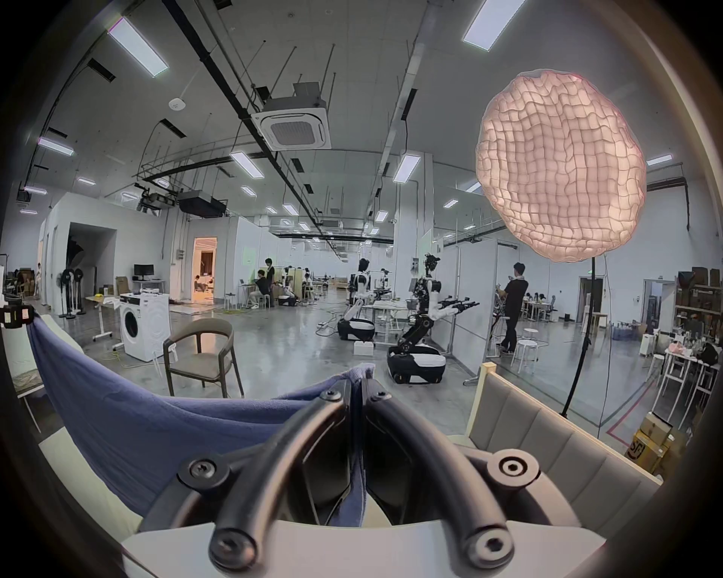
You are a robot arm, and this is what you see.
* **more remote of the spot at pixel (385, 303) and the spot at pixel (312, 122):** The spot at pixel (385, 303)
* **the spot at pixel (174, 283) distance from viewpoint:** 555 centimetres
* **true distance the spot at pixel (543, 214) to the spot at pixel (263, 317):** 581 centimetres
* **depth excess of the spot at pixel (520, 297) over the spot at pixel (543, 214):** 241 centimetres
